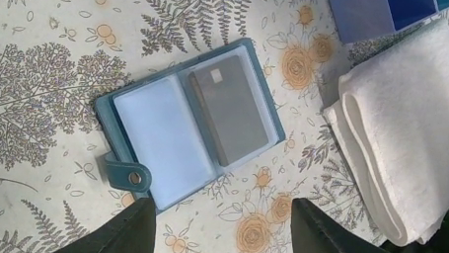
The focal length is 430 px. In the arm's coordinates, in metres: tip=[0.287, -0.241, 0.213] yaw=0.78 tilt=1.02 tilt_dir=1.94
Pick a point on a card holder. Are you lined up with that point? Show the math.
Card holder: at (189, 121)
Where the gripper would land if it went straight down: (81, 177)
Error right in the image ≈ 0.085 m
Error up in the image ≈ 0.045 m
Image right, in the arm's axes = (cos(yaw), sin(yaw)) = (cos(0.78), sin(0.78)) = (0.711, 0.703)
Image up, in the arm's axes = (-sin(yaw), cos(yaw)) = (-0.703, 0.711)
Move = error right * image right + error up * image up = 0.085 * (0.711, 0.703) + 0.045 * (-0.703, 0.711) = (0.029, 0.092) m
New position = tip + move = (0.287, -0.241) + (0.029, 0.092) = (0.316, -0.149) m
Length of the move = sqrt(0.029^2 + 0.092^2) = 0.096 m
Lined up (within 0.02 m)? 0.096 >= 0.02, so no
